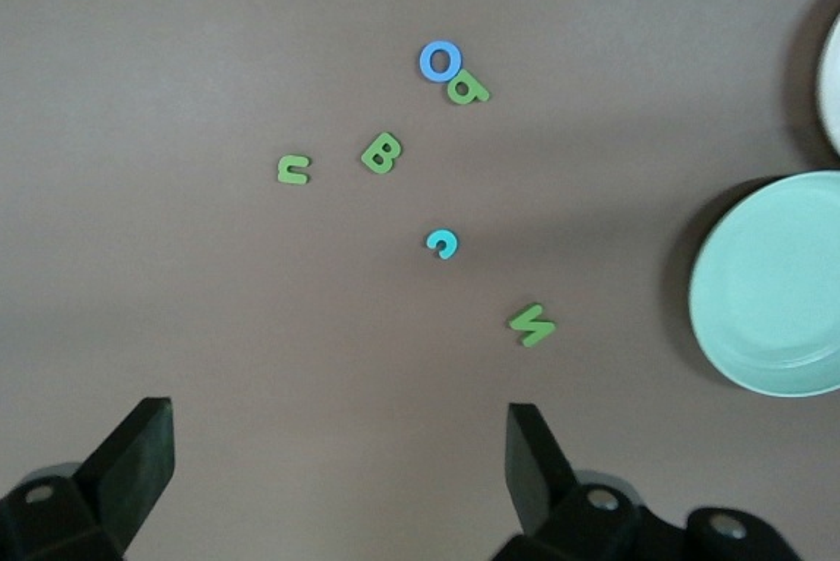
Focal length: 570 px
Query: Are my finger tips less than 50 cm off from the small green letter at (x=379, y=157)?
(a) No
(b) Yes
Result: (b) Yes
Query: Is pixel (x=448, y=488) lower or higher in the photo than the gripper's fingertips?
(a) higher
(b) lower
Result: (b) lower
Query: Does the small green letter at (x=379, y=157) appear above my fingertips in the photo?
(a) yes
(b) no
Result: (a) yes
